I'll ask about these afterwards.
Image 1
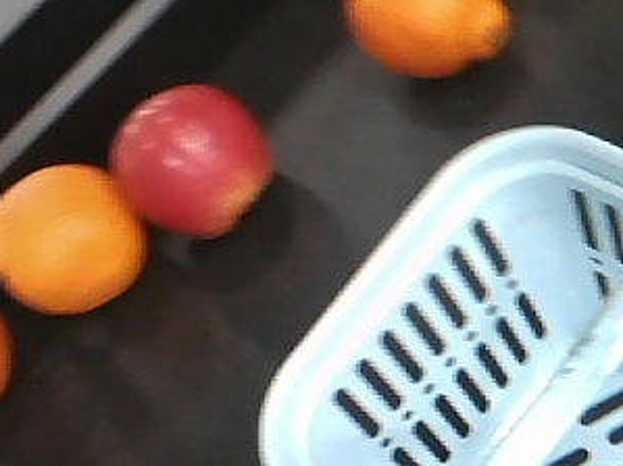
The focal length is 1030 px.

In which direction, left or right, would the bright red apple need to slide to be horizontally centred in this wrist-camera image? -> Right
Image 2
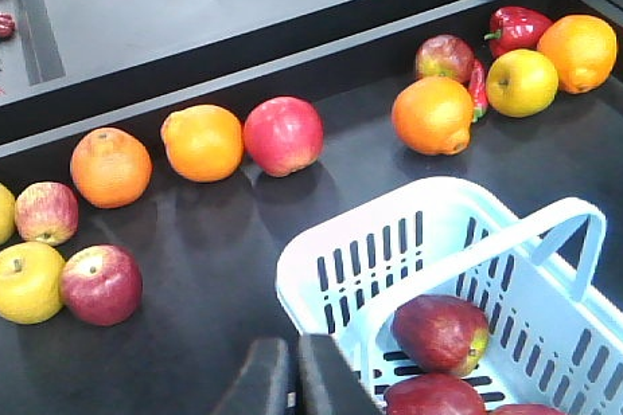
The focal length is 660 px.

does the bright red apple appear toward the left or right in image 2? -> Left
